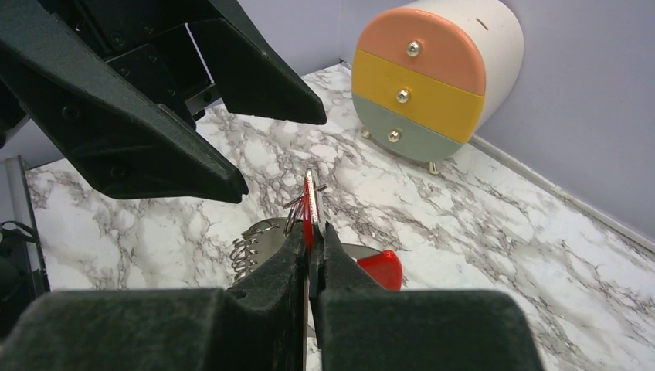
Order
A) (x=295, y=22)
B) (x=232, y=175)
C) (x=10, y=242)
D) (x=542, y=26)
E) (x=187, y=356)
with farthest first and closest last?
(x=295, y=22) → (x=542, y=26) → (x=10, y=242) → (x=232, y=175) → (x=187, y=356)

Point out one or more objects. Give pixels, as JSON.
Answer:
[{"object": "red-headed key", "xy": [307, 204]}]

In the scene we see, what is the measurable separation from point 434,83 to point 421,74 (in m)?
0.024

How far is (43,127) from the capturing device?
0.423 ft

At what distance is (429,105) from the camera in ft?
1.654

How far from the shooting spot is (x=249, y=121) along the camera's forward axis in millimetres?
691

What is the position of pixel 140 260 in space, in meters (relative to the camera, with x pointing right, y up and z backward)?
(-0.262, -0.101, -0.461)

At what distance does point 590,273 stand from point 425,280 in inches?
9.34

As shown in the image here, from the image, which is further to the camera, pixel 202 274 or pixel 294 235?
pixel 202 274

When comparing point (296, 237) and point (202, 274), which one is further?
point (202, 274)

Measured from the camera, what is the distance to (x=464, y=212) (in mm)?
537

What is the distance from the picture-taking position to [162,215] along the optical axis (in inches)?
20.32

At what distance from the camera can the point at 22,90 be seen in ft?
0.396

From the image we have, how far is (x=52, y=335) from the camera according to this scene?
0.031 m

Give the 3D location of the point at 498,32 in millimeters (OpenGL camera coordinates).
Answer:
(242, 223, -476)

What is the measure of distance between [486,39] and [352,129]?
0.296 meters

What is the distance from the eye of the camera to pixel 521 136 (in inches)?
24.00

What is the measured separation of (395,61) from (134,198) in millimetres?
450
